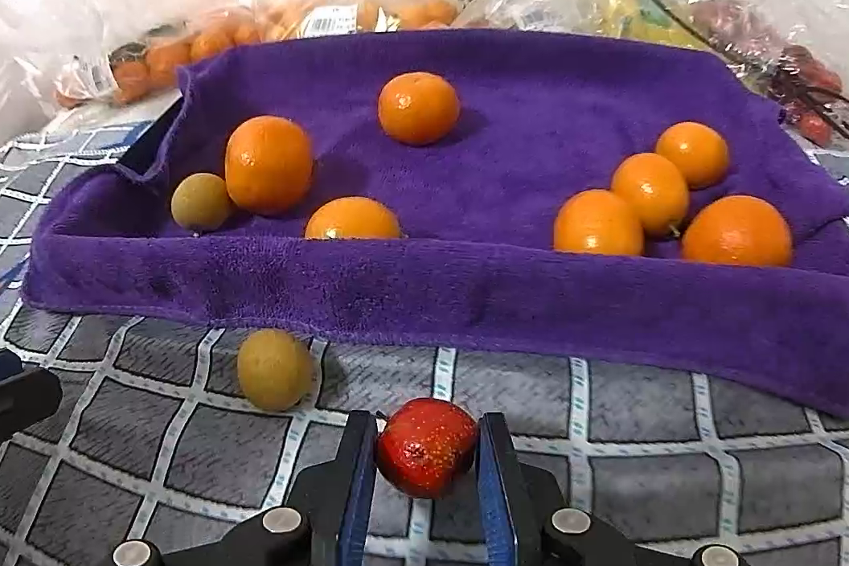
width across the red fruit at (427, 441): 2.1 cm.
farther from camera (the purple towel at (552, 108) vs the red fruit at (427, 441)): The purple towel.
Distance (the red fruit at (427, 441), the purple towel at (552, 108)): 22.2 cm.
